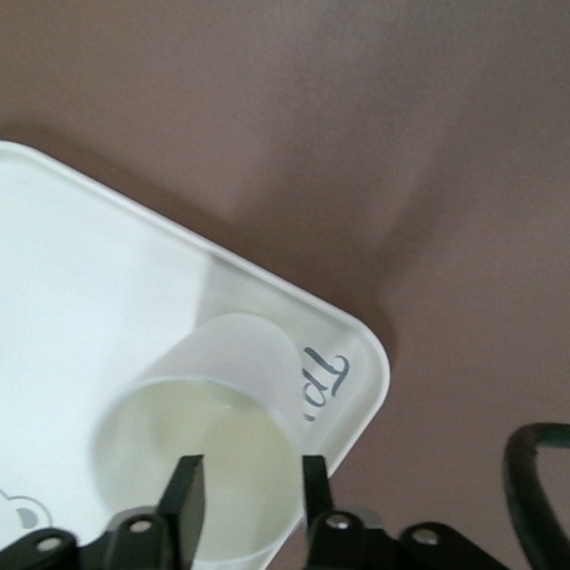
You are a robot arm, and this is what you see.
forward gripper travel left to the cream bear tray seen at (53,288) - 81 mm.
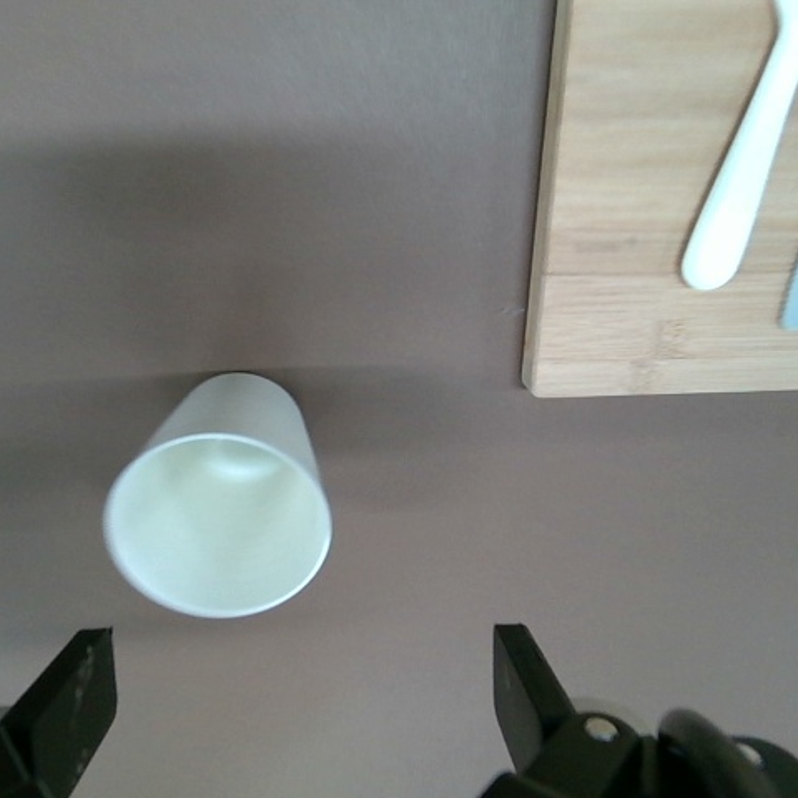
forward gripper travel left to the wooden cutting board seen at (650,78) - 86 mm.
